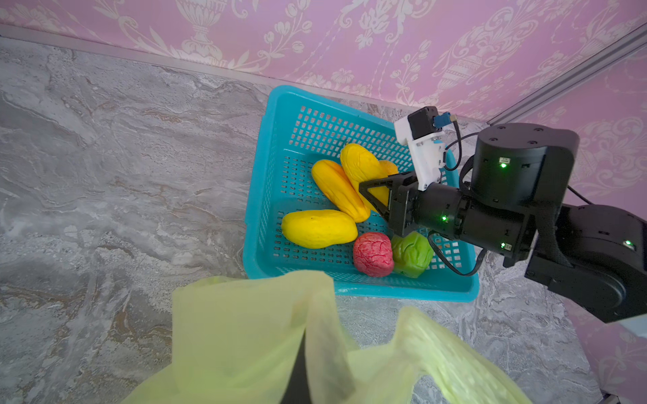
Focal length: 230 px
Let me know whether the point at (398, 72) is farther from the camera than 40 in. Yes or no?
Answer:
no
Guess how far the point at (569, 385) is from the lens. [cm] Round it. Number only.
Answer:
50
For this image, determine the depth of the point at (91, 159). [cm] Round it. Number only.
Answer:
30
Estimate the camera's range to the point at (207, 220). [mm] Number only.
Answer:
331
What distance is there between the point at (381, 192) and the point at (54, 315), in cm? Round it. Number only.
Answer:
42
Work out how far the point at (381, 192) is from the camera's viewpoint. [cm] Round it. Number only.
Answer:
36
